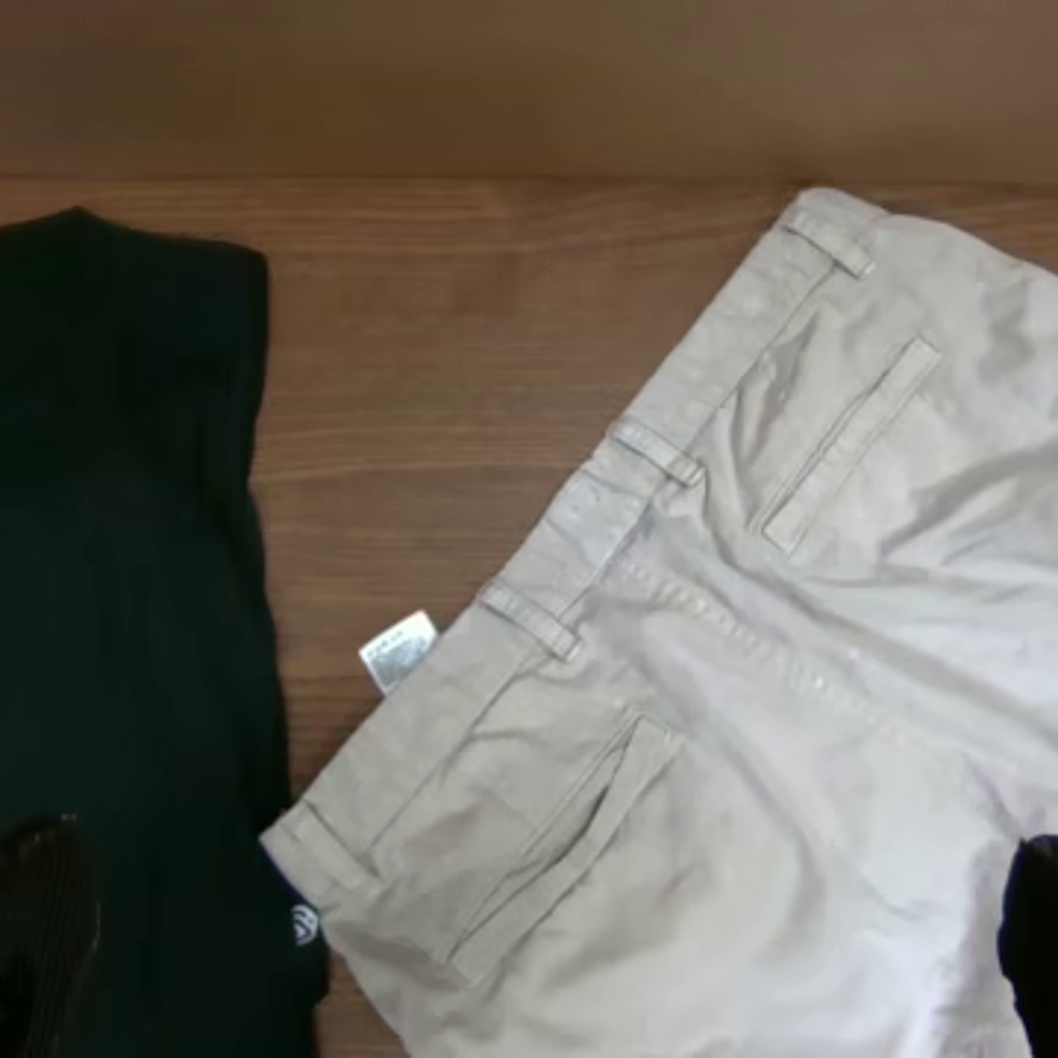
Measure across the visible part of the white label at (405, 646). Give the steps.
Real size ≈ 3.7 cm
Endpoints: (371, 672), (432, 626)
Apparent size = √((432 − 371)² + (672 − 626)²) = 76 px
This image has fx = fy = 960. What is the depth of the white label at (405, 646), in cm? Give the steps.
Depth = focal length × real size ÷ apparent size = 960 × 3.7 ÷ 76 = 46.7 cm
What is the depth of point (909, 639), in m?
0.465
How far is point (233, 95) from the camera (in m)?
0.452
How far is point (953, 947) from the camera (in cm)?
43.2
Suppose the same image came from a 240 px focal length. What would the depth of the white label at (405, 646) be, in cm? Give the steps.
Depth = focal length × real size ÷ apparent size = 240 × 3.7 ÷ 76 = 11.7 cm
